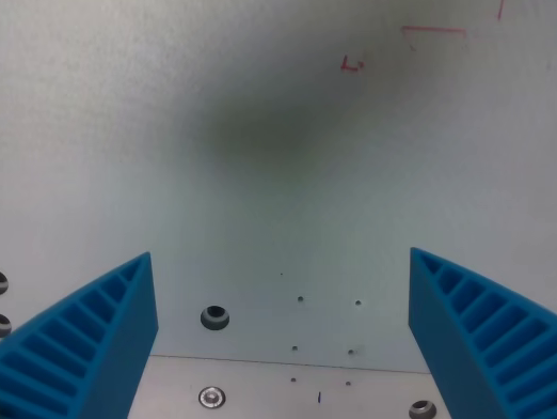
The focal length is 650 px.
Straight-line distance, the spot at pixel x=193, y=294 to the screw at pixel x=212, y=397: 8.0 cm.
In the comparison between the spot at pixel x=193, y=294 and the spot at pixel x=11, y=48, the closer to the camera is the spot at pixel x=11, y=48.
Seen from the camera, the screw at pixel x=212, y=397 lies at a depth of 43.4 cm.
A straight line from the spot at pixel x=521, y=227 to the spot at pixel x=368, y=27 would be 15.2 cm long.
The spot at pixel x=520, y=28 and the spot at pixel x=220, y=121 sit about 16.5 cm from each other.
